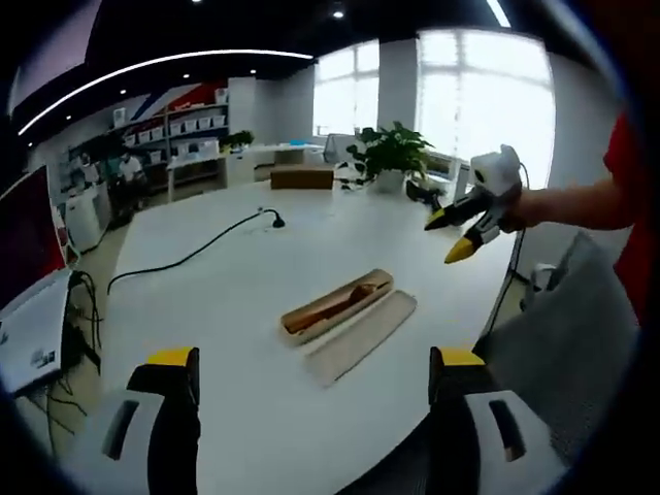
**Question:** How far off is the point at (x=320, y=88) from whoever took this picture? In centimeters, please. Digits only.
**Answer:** 361.1

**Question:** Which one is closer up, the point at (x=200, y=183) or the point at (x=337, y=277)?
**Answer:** point at (x=337, y=277)

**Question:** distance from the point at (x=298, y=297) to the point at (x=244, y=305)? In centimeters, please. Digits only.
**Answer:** 10.1

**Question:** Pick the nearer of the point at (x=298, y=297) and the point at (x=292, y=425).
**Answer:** point at (x=292, y=425)

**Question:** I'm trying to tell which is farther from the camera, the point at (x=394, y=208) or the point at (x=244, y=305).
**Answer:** point at (x=394, y=208)

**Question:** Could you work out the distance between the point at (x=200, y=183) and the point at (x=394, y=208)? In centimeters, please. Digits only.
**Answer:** 460.8

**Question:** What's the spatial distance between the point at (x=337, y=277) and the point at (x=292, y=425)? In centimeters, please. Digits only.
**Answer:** 30.2

